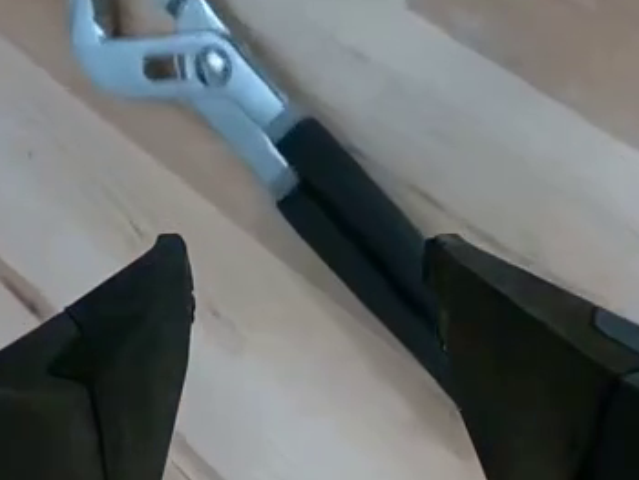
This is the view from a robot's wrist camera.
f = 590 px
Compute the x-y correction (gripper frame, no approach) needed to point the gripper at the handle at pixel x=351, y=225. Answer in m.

right: 0.018 m, down: 0.024 m

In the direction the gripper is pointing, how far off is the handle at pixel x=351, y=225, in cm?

about 6.1 cm

